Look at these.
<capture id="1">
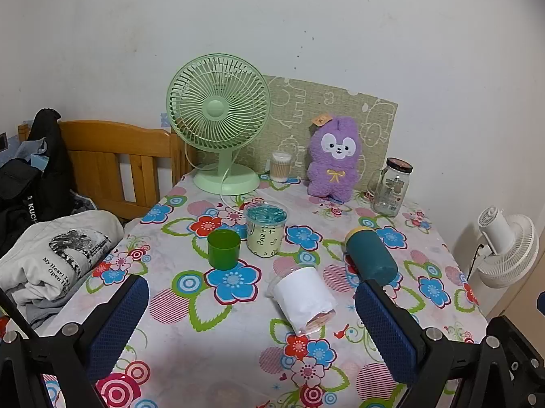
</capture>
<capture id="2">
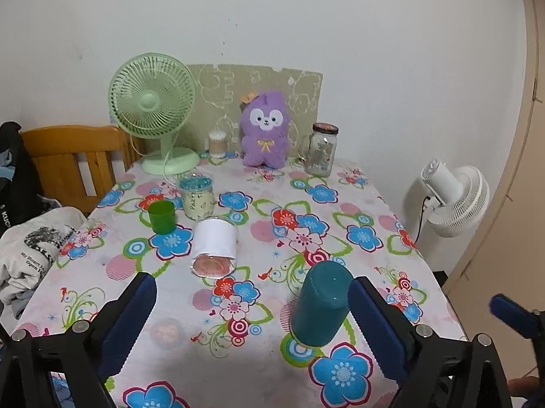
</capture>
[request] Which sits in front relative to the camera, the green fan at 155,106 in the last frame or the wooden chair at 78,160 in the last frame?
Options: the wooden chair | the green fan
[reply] the green fan
